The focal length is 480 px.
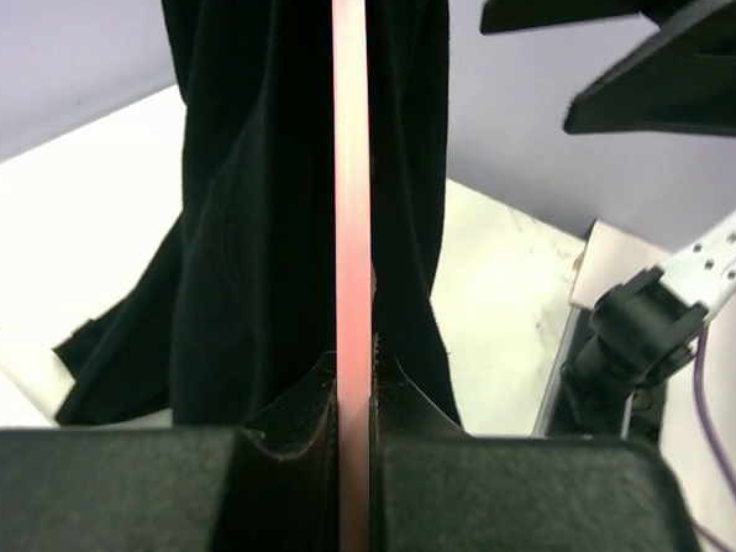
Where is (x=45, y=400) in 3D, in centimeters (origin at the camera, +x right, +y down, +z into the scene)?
(-28.0, 10.9, 42.1)

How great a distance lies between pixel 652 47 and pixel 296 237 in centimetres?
11.9

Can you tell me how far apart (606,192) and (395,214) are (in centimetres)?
66.2

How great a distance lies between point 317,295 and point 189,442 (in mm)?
126

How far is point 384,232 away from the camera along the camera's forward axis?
145mm

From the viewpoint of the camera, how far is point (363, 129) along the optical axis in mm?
98

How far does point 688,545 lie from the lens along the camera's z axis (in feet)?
0.10

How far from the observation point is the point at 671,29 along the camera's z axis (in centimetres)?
13.4

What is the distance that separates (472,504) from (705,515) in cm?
55.8

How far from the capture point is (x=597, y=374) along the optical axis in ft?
1.53

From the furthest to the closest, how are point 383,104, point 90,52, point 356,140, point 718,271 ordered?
point 90,52
point 718,271
point 383,104
point 356,140

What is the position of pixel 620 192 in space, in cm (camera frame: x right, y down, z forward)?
(36.9, -12.2, 68.9)

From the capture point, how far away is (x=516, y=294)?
60.5 cm

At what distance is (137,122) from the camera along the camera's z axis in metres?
0.72

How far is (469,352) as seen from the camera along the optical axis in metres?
0.53

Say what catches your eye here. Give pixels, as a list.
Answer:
- pink hanger bar [352, 209]

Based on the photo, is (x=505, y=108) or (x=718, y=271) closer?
(x=718, y=271)
